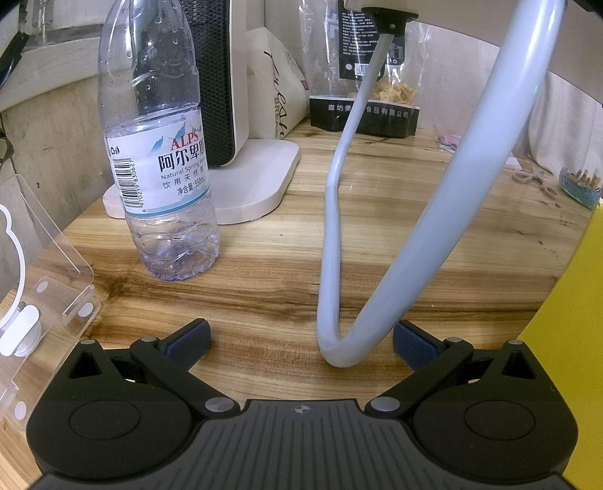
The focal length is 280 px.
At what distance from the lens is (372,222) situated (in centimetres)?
25.5

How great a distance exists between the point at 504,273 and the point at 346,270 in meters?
0.14

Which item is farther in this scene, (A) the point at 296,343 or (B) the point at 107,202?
(B) the point at 107,202

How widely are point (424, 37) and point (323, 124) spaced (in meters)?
0.32

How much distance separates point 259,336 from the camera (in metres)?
0.16

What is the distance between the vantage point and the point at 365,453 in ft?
0.14

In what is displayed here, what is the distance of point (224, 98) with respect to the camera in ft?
0.77

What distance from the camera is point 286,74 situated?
0.45 meters

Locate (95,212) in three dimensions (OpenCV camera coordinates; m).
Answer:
(-0.251, -0.053, 0.277)

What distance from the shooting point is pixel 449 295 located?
18.2cm

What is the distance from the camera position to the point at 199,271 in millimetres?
194

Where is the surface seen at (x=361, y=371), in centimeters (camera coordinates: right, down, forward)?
(3.3, 6.2, 14.0)

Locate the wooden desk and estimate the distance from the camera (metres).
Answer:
[264, 271], 0.201 metres

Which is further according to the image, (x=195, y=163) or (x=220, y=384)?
(x=195, y=163)

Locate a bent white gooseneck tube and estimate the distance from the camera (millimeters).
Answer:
(433, 211), 69 millimeters

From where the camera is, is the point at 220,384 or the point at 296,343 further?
the point at 296,343

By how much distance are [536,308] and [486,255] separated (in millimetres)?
70

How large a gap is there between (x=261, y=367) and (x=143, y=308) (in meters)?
0.09

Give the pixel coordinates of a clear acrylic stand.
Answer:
[42,271]

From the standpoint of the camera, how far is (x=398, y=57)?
1.437 feet

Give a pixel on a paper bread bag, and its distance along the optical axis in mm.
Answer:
[281, 94], 404 mm

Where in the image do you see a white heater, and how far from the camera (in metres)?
(241,113), 0.277 metres
